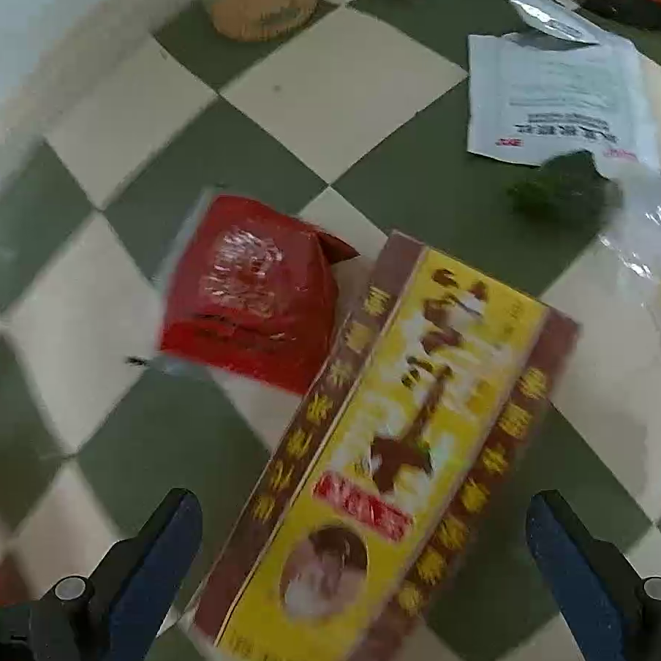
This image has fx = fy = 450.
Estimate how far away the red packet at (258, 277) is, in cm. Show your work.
Real size ≈ 5.2 cm
Edges: (229, 372), (279, 213)
Size in pixels = √((279 − 229)² + (372 − 213)²) = 167 px
Distance from the camera = focal length × real size / size in pixels = 450 × 5.2 / 167 = 14.0 cm
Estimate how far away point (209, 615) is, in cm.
12.0
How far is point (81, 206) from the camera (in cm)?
15.0
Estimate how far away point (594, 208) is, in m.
0.116
